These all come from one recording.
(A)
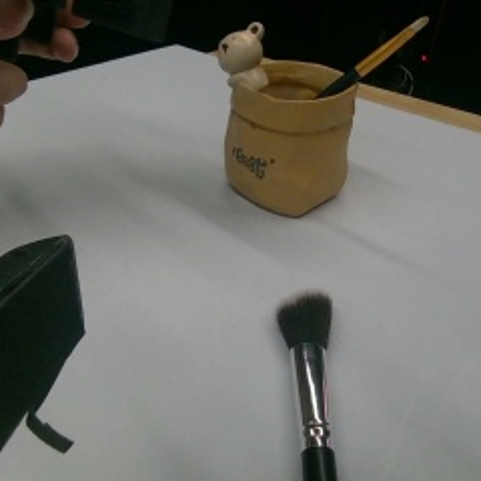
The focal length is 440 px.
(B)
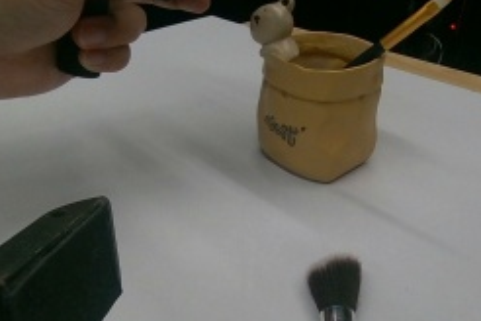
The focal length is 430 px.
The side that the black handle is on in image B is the left.
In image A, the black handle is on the right.
